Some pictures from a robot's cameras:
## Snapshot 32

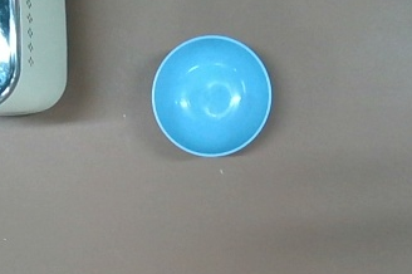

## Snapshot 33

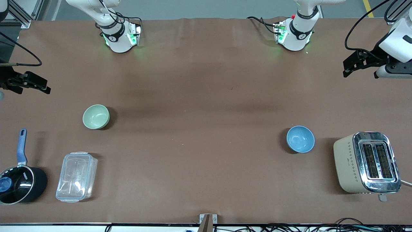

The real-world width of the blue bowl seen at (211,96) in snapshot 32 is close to 0.139 m.
